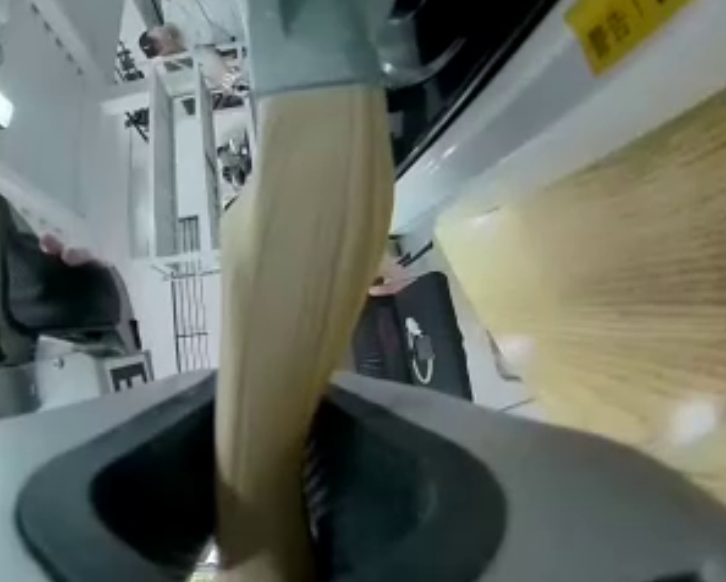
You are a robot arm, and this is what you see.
From where the picture was taken, pixel (84, 47) is about 2.55 m away.
Measured in 3D, the distance from pixel (79, 165) to pixel (84, 47) is 1.33 m.
Pixel (79, 165) is at a depth of 2.85 m.
As for pixel (79, 23) and pixel (37, 143), the farther away is pixel (79, 23).
From the lens, pixel (15, 94) is about 1.78 m away.
